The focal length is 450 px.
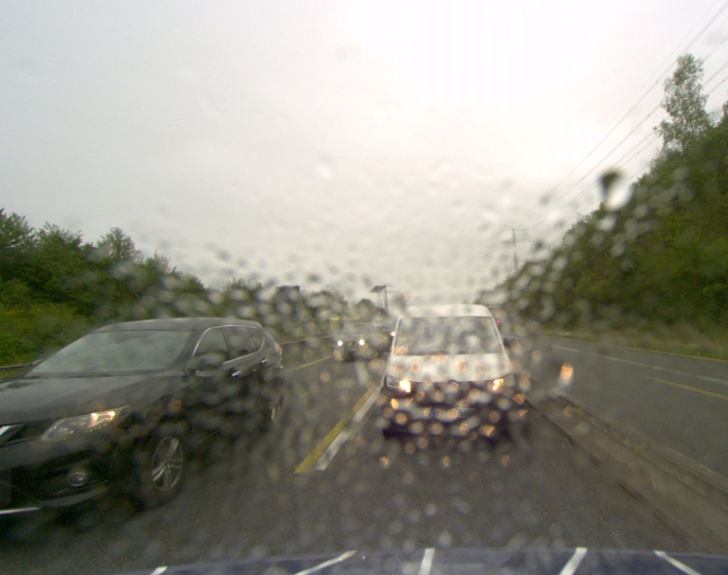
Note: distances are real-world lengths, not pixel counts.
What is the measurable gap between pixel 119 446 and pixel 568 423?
4541 mm

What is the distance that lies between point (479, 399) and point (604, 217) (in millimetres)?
47391

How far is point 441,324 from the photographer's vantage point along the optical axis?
6.82 m

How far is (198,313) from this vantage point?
6729cm

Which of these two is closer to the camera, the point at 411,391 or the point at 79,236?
the point at 411,391

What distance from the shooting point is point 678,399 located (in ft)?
24.5

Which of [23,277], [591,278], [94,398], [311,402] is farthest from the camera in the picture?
[23,277]

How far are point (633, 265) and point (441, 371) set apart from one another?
2633 centimetres

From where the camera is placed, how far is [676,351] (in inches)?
619

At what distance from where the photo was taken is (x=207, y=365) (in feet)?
18.9

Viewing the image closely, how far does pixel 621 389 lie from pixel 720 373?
381 cm

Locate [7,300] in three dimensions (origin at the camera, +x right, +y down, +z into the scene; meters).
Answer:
(-26.45, 1.23, 38.76)

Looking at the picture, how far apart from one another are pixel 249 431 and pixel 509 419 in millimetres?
3342

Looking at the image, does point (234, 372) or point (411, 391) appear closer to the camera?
point (411, 391)

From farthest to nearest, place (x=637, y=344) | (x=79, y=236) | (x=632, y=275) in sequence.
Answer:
(x=79, y=236) → (x=632, y=275) → (x=637, y=344)

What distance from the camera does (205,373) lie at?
4.90 meters

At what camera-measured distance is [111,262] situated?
50063 mm

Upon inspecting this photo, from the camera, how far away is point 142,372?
5986 mm

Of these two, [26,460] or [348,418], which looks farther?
[348,418]

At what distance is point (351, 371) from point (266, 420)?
29.0 feet

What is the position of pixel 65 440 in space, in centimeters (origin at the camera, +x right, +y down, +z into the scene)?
(-215, 115, 360)

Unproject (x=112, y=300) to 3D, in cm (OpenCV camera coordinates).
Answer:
(-2600, 172, 5261)

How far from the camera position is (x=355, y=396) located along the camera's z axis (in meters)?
10.1
